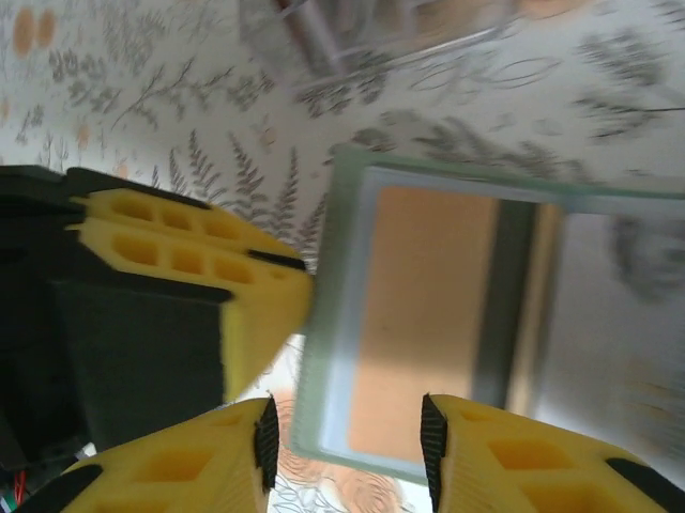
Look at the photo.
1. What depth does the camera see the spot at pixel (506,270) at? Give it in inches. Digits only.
4.8
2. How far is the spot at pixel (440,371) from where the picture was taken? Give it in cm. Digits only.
12.8
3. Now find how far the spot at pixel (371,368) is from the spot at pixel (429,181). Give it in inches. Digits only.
2.4
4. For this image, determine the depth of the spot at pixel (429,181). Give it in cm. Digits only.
12.7
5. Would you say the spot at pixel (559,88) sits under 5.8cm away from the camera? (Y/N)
N.
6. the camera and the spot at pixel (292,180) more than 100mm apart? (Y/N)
Y.
